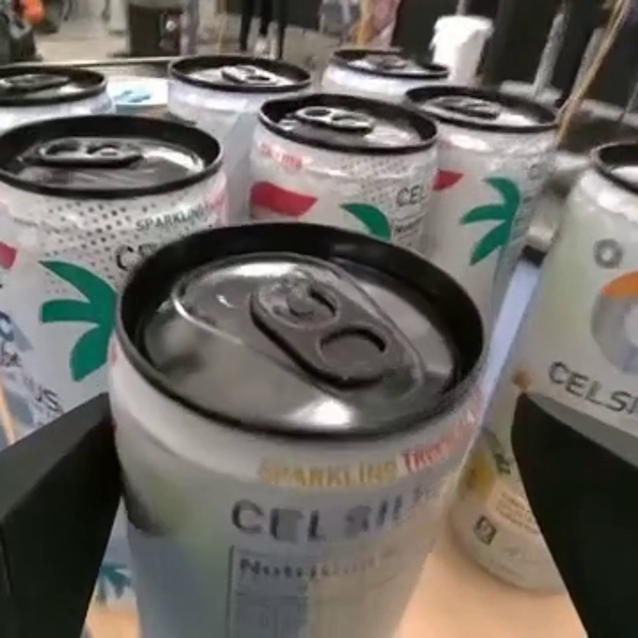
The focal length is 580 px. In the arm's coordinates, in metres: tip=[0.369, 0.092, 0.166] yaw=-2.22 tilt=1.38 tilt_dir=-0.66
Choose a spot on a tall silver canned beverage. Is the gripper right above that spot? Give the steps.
Tall silver canned beverage: at (298, 348)
Spot straight below the gripper: (333, 420)
Error right in the image ≈ -0.008 m
Error up in the image ≈ -0.015 m (as if seen from straight overhead; perspective puts the point's pixel above the landing spot)
Image right, in the arm's axes = (cos(yaw), sin(yaw)) = (cos(-2.22), sin(-2.22)) = (-0.605, -0.797)
Image up, in the arm's axes = (-sin(yaw), cos(yaw)) = (0.797, -0.605)
Move = error right × image right + error up × image up = -0.008 × (-0.605, -0.797) + (-0.015) × (0.797, -0.605) = (-0.007, 0.015) m
New position = tip + move = (0.369, 0.092) + (-0.007, 0.015) = (0.362, 0.107) m
Length of the move = √((-0.007)² + 0.015²) = 0.017 m
Lined up (within 0.02 m)? 0.017 < 0.02, so yes
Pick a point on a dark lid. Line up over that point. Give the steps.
Dark lid: at (89, 156)
Spot straight below the gripper: (333, 420)
Error right in the image ≈ -0.055 m
Error up in the image ≈ 0.050 m
Image right, in the arm's axes = (cos(yaw), sin(yaw)) = (cos(-2.22), sin(-2.22)) = (-0.605, -0.797)
Image up, in the arm's axes = (-sin(yaw), cos(yaw)) = (0.797, -0.605)
Move = error right × image right + error up × image up = -0.055 × (-0.605, -0.797) + 0.050 × (0.797, -0.605) = (0.073, 0.014) m
New position = tip + move = (0.369, 0.092) + (0.073, 0.014) = (0.442, 0.106) m
Length of the move = √(0.073² + 0.014²) = 0.074 m
Lined up before the move (within 0.02 m)? 0.074 ≥ 0.02, so no
